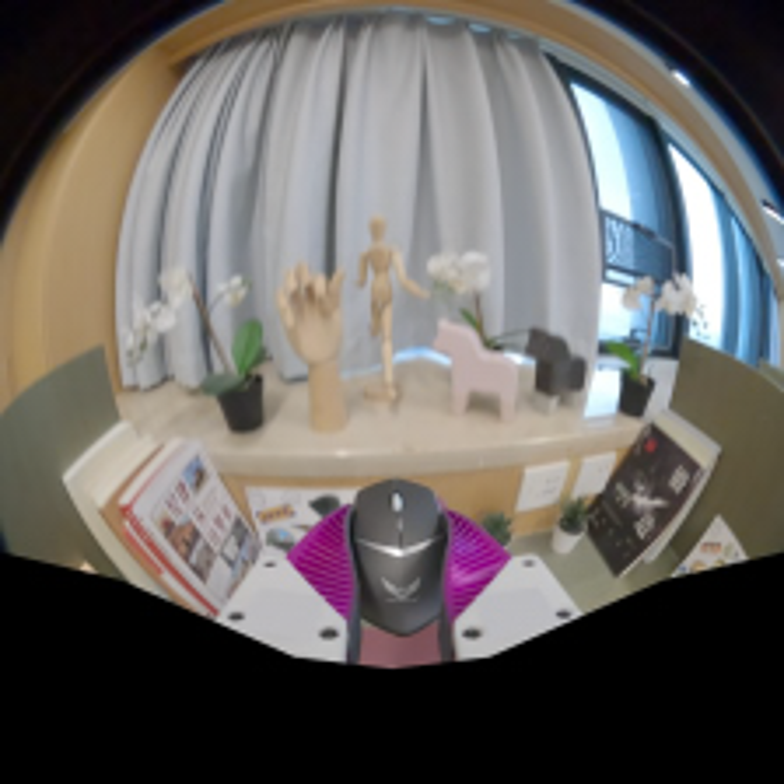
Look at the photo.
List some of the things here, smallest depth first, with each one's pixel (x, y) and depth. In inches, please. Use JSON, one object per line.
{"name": "book", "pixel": [180, 516], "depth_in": 11.7}
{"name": "wooden hand model", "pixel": [309, 306], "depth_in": 15.8}
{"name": "white potted orchid", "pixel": [239, 383], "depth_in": 16.2}
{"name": "small potted plant", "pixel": [239, 393], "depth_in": 16.8}
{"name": "small potted plant", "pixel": [495, 523], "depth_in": 16.8}
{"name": "small potted plant", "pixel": [572, 523], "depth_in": 17.1}
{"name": "book", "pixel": [281, 516], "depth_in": 17.2}
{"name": "black horse figurine", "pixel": [558, 372], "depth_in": 18.2}
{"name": "pink horse figurine", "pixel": [474, 369], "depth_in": 18.5}
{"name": "wooden mannequin figure", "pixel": [383, 260], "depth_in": 19.0}
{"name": "white potted orchid", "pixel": [467, 274], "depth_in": 19.2}

